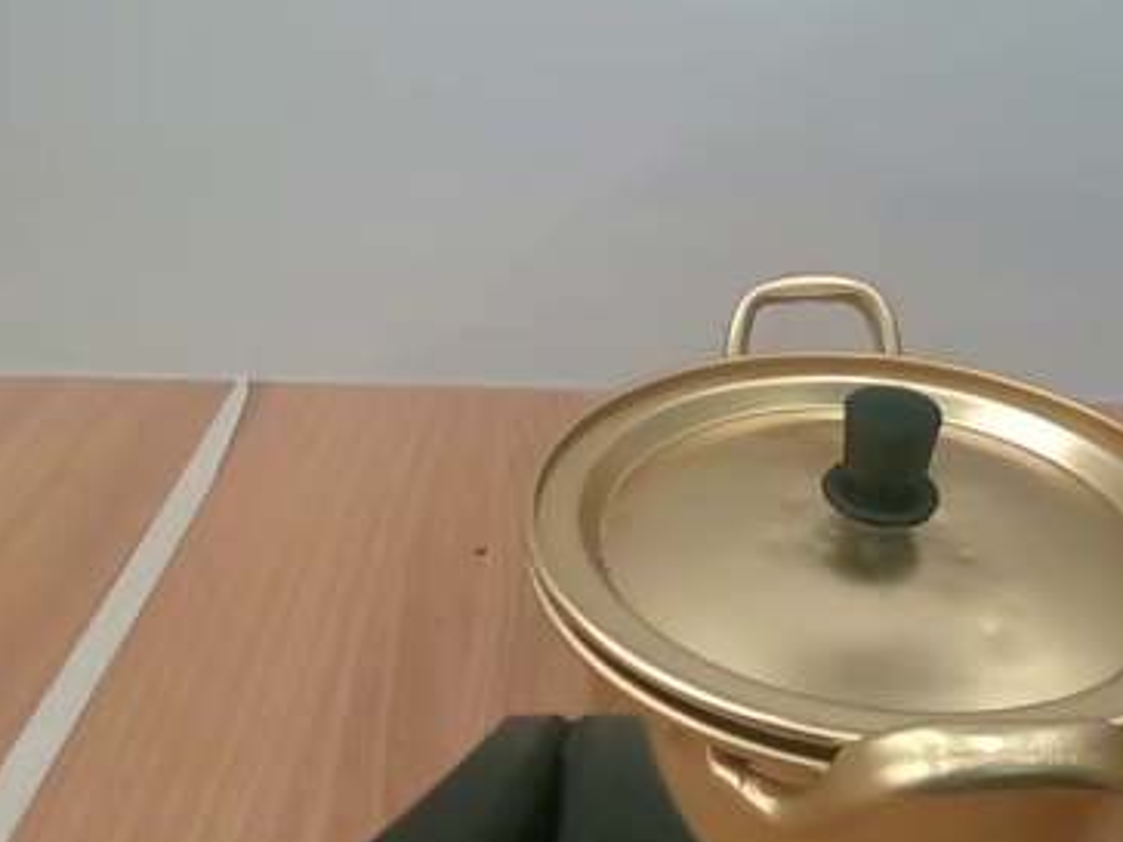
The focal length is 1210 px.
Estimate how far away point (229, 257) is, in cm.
46.6
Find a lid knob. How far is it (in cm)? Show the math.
Position in the image: (877, 485)
Opposite edges: (879, 526), (884, 387)
Apparent span = √((884 - 879)² + (526 - 387)²) = 139 px
Real span ≈ 3.3 cm
Distance = focal length · real span / apparent span = 1210 · 3.3 / 139 = 28.7 cm
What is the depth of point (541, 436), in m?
0.464
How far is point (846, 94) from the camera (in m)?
0.441
